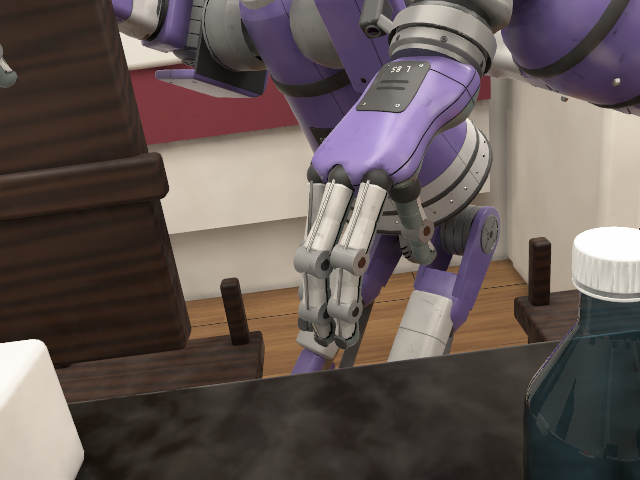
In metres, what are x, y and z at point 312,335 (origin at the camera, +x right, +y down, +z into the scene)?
(-0.013, 0.170, 1.047)

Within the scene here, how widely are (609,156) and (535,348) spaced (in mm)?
1130

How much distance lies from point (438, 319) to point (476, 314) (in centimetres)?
128.0

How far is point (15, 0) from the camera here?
57.3cm

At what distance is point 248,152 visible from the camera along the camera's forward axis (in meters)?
2.192

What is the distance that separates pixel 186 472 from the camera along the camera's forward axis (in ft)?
1.631

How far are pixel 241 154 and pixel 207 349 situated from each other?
1.163 meters

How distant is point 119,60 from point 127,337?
1.071ft

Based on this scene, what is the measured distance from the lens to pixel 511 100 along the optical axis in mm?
2203

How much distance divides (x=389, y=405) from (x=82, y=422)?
30.1 cm

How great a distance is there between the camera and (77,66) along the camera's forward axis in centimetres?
59.9

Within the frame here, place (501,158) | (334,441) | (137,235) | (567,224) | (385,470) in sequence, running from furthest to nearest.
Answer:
(501,158)
(567,224)
(137,235)
(334,441)
(385,470)

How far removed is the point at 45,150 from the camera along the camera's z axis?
630 millimetres

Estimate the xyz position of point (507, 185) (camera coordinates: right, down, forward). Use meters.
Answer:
(0.760, -0.221, 2.382)

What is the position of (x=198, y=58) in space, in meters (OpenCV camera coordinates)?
(-0.170, -0.254, 0.823)

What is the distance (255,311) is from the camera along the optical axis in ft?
7.767

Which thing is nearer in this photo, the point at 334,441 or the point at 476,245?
the point at 334,441

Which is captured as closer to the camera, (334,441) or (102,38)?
(334,441)

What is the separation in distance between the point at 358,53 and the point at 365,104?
0.296 meters

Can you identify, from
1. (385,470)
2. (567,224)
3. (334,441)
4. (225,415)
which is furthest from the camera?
(567,224)

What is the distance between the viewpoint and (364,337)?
2.089 metres

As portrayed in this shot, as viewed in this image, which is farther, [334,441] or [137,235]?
[137,235]

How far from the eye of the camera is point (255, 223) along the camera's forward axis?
2407 millimetres
